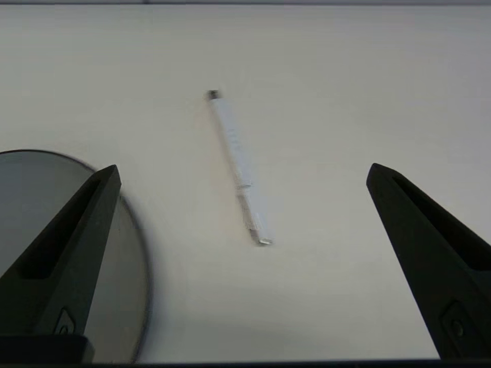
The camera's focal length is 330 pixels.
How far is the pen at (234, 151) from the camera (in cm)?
29.5
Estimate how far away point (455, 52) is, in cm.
29.9
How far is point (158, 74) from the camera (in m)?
0.310
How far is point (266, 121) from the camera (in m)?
0.291
